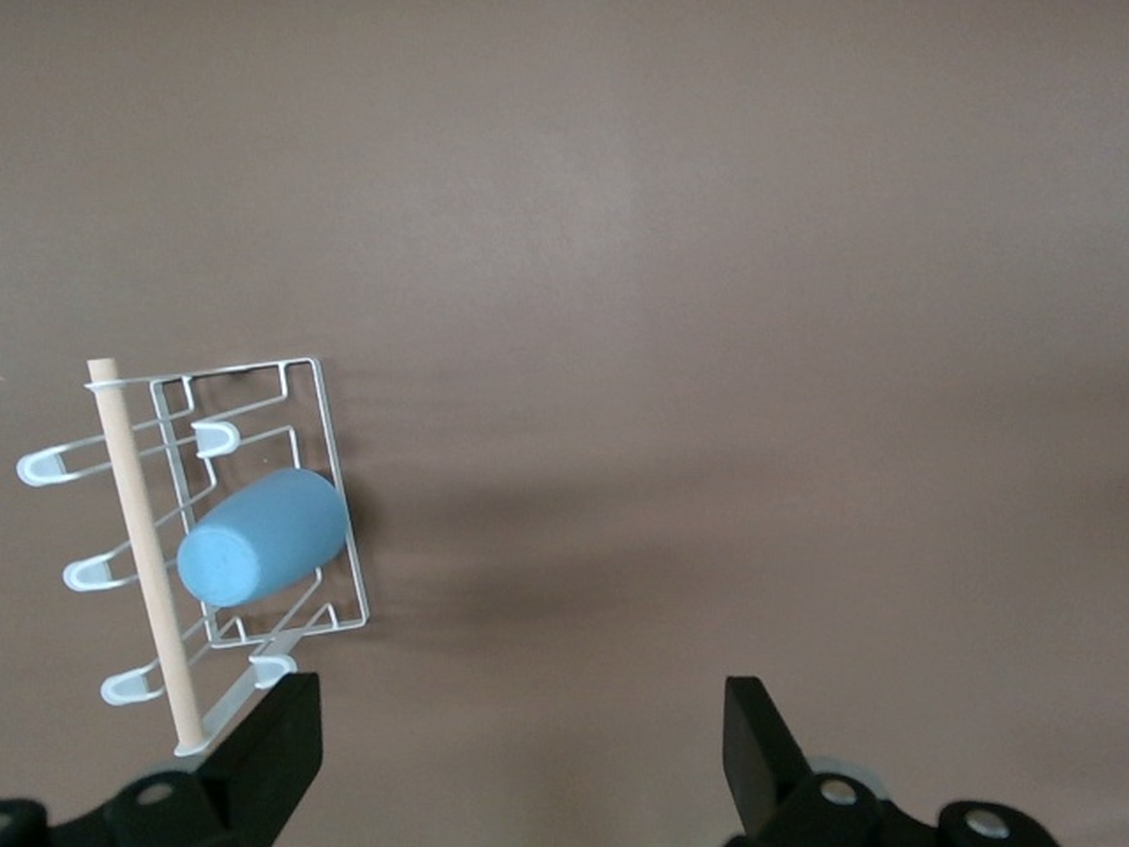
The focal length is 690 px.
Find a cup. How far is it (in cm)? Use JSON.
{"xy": [261, 542], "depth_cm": 42.1}
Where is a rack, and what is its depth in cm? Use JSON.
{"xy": [330, 463], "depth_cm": 55.6}
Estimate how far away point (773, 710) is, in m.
0.13
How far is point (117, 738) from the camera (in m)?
0.59
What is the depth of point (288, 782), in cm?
13.5
